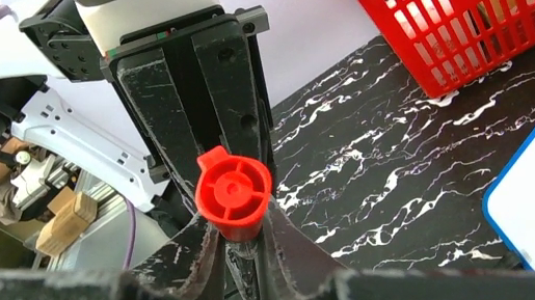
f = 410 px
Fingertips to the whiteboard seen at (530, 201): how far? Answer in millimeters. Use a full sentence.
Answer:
Measured at the fingertips, my distance to the whiteboard seen at (530, 201) is 307 millimeters.
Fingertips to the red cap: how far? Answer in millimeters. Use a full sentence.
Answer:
Measured at the fingertips, my distance to the red cap is 47 millimeters.
